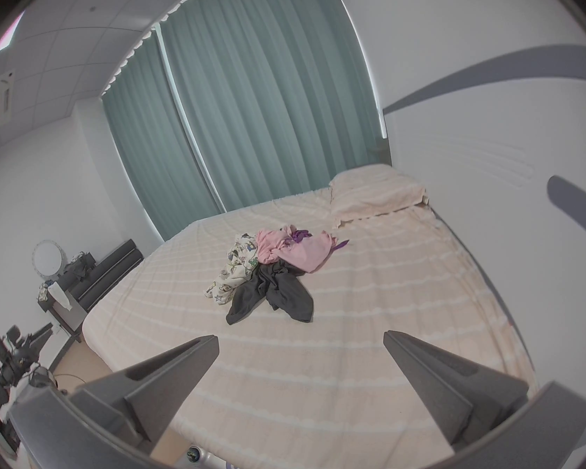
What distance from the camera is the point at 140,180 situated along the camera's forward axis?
2.210 meters

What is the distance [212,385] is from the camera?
0.988ft

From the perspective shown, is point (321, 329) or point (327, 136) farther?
point (327, 136)

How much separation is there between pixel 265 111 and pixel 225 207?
1149mm

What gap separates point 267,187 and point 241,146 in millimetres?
488

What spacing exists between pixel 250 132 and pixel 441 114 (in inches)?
62.70

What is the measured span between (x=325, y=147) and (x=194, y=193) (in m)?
1.649

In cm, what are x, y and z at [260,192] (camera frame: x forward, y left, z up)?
(189.2, 34.4, 44.3)

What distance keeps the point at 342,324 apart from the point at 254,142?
1.731 metres

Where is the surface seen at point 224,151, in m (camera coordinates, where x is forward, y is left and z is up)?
(1.736, 0.709, 0.865)

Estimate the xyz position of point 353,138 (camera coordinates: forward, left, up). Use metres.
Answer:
(1.426, -0.520, 0.837)

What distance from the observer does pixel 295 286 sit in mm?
489

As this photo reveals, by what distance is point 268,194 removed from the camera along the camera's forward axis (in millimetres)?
1878

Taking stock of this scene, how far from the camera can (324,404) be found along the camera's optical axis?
225mm

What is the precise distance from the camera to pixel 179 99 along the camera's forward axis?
4.933 ft

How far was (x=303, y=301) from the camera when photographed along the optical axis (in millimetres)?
439

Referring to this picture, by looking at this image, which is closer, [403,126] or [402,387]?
[402,387]

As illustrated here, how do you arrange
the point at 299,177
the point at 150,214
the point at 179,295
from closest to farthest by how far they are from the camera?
the point at 179,295 < the point at 299,177 < the point at 150,214

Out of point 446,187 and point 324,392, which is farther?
point 446,187

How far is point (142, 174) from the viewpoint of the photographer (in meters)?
2.146

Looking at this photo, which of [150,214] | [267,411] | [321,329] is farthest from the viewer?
[150,214]

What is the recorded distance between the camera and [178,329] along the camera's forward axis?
48.9 cm

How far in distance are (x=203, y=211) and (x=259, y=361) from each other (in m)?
2.235
